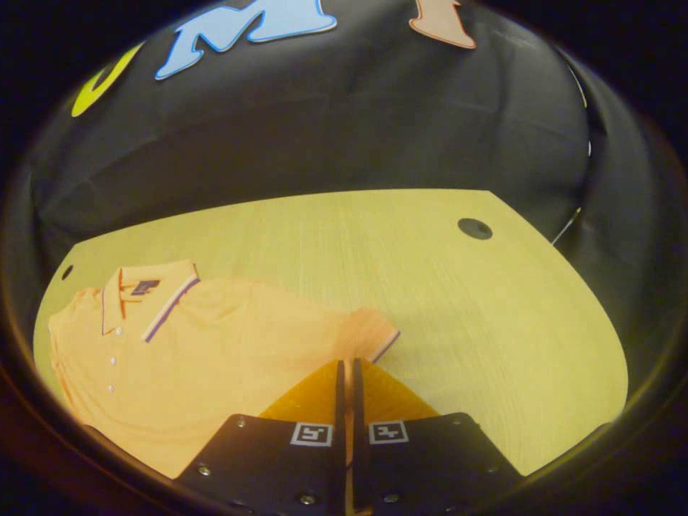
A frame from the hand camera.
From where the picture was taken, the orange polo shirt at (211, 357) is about 15.1 cm away.
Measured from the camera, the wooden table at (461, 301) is 19.1 cm away.
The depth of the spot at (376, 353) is 14.4 cm.
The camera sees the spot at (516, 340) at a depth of 14.9 cm.
